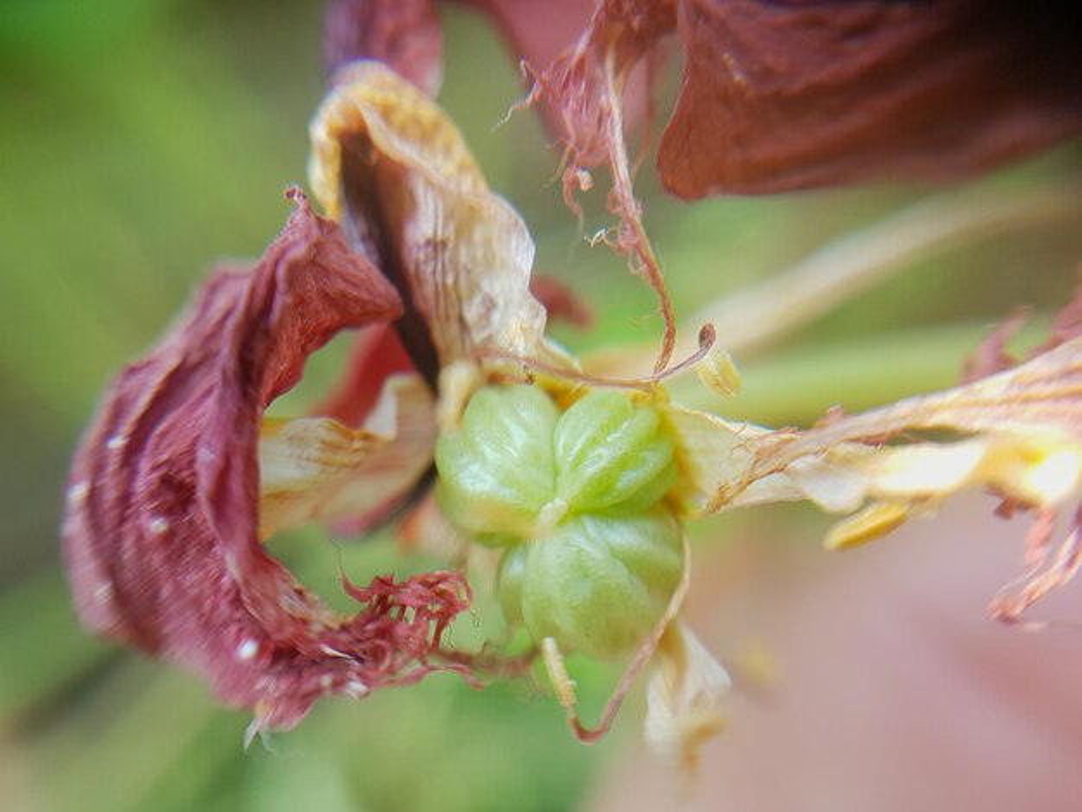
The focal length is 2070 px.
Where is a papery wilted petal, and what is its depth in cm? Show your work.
Location: (210, 494)
Endpoints: (261, 723), (298, 194)
Size in the image = sqrt((298 - 261)^2 + (723 - 194)^2) = 530 px
True size: about 1.5 cm
Depth = focal length * true size / size in the image = 2070 * 1.5 / 530 = 5.9 cm
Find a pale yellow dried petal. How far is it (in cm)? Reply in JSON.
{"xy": [431, 215], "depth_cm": 6.1}
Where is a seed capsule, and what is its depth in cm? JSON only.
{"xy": [567, 513], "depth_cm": 5.8}
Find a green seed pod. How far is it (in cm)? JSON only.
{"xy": [595, 583], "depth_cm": 5.7}
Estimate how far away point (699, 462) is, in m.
0.06
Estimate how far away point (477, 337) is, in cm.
6.1
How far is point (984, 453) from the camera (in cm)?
5.6
